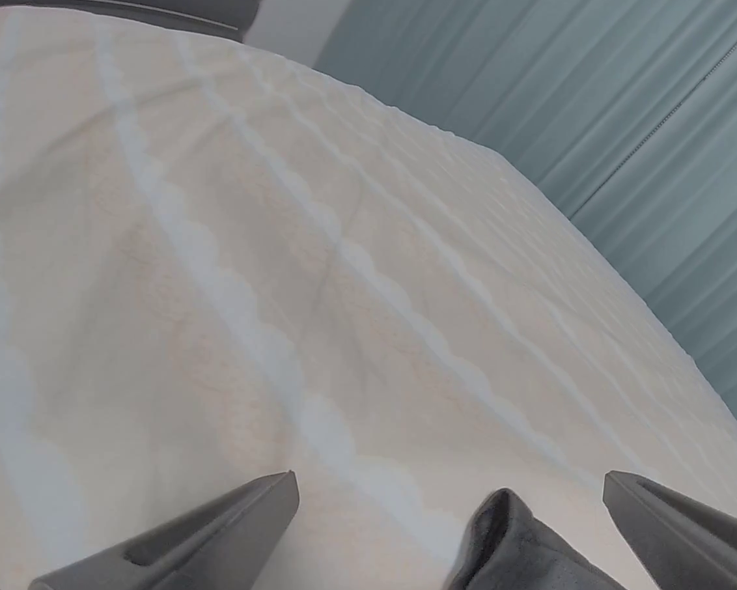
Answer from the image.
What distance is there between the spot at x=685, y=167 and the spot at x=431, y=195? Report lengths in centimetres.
122.6 centimetres

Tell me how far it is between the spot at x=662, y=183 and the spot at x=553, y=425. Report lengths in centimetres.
129.9 centimetres

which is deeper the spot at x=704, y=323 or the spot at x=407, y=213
the spot at x=704, y=323

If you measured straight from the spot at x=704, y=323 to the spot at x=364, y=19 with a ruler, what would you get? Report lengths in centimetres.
219.8 centimetres

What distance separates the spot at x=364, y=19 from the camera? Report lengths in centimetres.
157.6 centimetres

